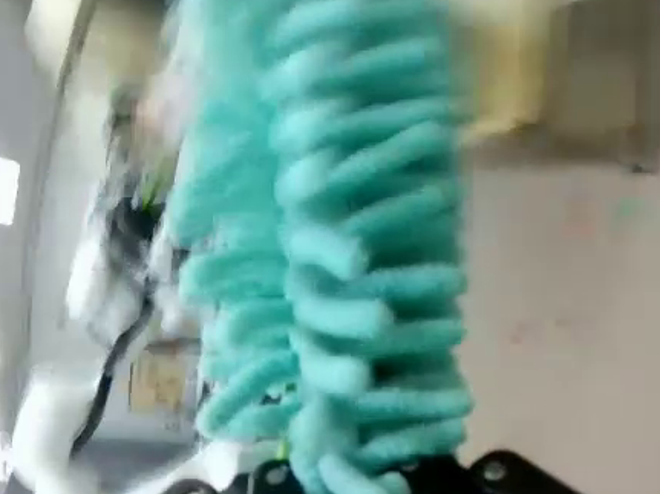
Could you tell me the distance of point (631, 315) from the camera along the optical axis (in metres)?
0.452

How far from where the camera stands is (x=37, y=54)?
4001mm

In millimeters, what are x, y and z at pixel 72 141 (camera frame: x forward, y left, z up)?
(5107, 2609, 1060)

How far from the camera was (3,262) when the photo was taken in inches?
163.27

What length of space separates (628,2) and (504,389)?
45.5 cm

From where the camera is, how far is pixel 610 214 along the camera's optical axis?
1.612 ft

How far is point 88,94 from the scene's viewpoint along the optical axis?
16.609 feet

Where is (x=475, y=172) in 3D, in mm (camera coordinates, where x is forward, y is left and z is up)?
(729, -198, 102)

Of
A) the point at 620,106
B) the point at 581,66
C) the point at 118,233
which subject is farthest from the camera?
the point at 118,233

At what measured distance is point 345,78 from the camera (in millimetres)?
101

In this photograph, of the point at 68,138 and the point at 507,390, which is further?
the point at 68,138

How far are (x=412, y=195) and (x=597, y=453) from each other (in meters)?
0.478

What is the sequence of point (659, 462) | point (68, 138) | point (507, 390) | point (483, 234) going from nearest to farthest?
point (659, 462) < point (507, 390) < point (483, 234) < point (68, 138)

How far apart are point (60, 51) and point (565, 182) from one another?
5388 mm

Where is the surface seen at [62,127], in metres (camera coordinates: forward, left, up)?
(5.050, 2.717, 1.198)

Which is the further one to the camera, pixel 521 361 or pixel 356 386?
pixel 521 361

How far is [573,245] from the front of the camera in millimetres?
536

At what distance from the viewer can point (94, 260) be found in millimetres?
876

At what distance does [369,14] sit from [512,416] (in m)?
0.577

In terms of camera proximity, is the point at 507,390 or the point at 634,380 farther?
the point at 507,390

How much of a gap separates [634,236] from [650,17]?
0.221 metres

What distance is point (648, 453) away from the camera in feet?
1.323

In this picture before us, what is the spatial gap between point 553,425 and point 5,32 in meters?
3.907
